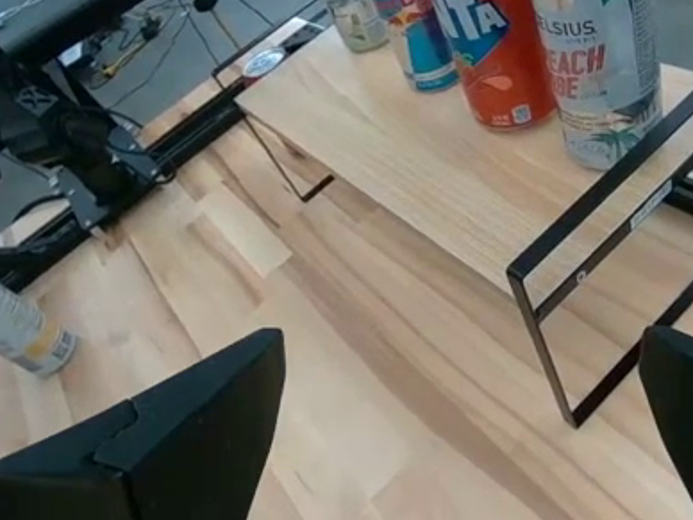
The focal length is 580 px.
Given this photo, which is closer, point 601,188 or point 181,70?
point 601,188

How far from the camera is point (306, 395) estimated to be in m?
0.506

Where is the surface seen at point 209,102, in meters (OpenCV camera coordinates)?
(-0.203, -0.238, 0.900)

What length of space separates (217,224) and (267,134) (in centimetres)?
15.6

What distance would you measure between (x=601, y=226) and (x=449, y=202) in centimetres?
9.9

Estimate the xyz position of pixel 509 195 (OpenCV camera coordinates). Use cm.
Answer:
(10.1, -3.9, 34.5)

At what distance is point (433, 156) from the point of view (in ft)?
1.309

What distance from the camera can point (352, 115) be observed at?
474mm

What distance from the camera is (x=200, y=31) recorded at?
3.496 metres

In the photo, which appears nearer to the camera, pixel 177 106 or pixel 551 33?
pixel 551 33

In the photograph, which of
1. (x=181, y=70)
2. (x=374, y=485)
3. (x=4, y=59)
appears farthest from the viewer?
(x=181, y=70)

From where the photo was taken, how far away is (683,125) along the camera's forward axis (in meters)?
0.311

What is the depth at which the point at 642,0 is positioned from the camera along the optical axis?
0.814 ft

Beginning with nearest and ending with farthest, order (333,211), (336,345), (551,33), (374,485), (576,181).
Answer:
(551,33) → (576,181) → (374,485) → (336,345) → (333,211)

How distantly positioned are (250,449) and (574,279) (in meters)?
0.248

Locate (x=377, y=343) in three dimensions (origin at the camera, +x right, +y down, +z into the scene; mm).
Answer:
(29, 73, 505)

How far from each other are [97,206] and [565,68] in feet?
2.298

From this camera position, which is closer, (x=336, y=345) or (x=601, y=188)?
(x=601, y=188)

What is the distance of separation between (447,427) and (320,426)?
10.9cm

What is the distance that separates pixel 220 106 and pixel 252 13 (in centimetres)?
277.1

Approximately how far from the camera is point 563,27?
0.853 feet

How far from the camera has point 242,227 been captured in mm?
693

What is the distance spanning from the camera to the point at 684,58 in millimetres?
1718
